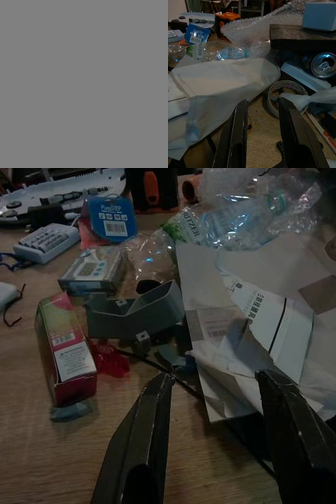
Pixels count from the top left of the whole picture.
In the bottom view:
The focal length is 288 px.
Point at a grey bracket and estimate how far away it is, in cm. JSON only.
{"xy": [137, 311], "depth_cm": 25.2}
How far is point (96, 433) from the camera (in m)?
0.220
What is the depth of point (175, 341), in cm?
28.0
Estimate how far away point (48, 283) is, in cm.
37.4
